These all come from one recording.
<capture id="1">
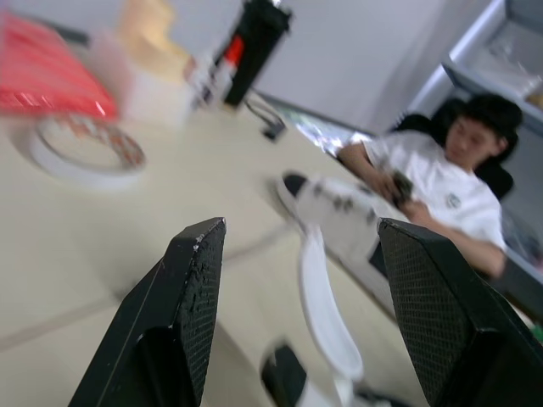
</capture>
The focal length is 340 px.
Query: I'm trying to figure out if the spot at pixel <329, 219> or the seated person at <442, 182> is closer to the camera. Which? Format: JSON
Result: {"value": "spot at pixel <329, 219>"}
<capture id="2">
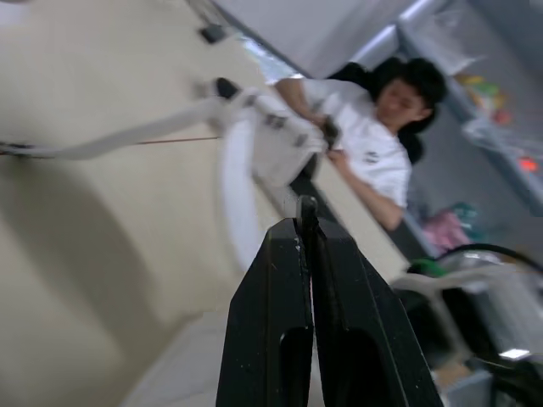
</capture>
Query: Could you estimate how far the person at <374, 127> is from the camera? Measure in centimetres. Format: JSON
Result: {"value_cm": 118.0}
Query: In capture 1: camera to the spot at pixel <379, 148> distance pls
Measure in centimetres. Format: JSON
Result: {"value_cm": 121.5}
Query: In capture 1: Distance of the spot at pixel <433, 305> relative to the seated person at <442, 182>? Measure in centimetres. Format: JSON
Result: {"value_cm": 119.6}
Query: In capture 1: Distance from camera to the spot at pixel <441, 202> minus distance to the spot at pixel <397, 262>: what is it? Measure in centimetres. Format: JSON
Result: {"value_cm": 101.6}
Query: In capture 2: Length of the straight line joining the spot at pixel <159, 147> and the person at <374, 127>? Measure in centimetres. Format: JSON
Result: {"value_cm": 105.8}
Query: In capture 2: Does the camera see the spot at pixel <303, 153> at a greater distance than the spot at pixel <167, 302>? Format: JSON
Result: {"value": true}
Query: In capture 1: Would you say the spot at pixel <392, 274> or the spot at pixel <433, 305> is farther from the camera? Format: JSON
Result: {"value": "spot at pixel <392, 274>"}
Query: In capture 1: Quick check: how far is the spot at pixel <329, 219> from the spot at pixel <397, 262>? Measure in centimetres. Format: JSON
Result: {"value_cm": 28.2}
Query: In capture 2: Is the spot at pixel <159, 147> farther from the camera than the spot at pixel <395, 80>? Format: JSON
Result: {"value": false}
